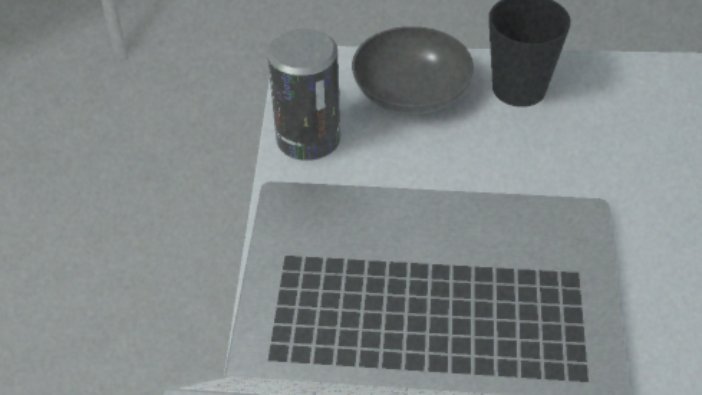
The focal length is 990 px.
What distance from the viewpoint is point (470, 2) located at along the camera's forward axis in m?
2.265

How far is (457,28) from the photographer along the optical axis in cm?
220.4

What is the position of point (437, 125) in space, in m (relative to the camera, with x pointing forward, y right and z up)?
(1.025, 0.089, 0.074)

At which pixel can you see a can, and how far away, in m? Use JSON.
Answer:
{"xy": [305, 94], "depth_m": 0.921}

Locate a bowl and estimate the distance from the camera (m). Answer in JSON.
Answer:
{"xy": [412, 69], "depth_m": 1.078}

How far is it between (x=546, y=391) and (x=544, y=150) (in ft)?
0.938

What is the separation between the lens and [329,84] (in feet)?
3.042

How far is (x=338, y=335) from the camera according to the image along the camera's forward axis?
0.842 metres

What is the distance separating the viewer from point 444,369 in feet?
2.680

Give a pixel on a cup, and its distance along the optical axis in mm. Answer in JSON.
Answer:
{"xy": [526, 62], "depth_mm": 985}

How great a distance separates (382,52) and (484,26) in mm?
1180

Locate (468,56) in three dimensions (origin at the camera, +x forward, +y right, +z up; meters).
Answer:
(1.042, 0.124, 0.148)

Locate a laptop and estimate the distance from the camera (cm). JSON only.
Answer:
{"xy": [432, 312], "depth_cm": 85.5}

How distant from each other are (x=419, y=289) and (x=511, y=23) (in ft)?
1.073

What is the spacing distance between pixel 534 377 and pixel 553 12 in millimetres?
396

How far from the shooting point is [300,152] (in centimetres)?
98.1

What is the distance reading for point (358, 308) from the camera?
85.9cm

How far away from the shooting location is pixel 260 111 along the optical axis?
2.035 m
